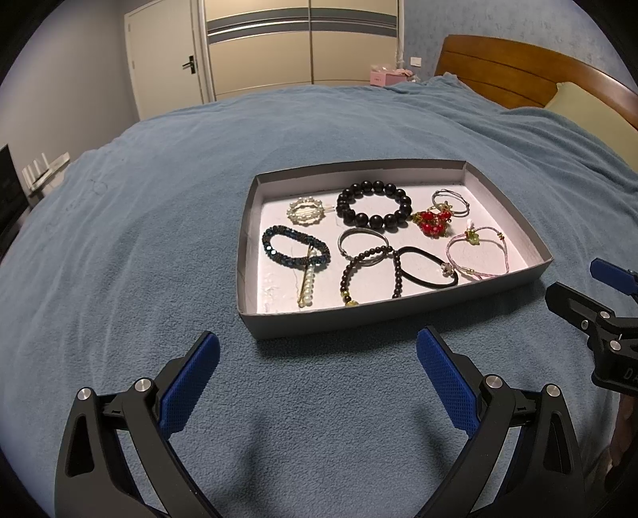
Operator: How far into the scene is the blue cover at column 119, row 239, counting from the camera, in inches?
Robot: 9.6 inches from the camera.
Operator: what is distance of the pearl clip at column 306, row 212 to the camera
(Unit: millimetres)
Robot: I'd say 264 millimetres.
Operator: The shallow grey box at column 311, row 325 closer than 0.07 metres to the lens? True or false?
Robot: false
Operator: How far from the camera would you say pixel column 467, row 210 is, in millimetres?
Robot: Maybe 261 millimetres.
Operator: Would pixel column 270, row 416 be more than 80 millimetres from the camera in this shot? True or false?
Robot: true
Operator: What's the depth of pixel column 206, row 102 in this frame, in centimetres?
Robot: Roughly 214.2 centimetres from the viewpoint.
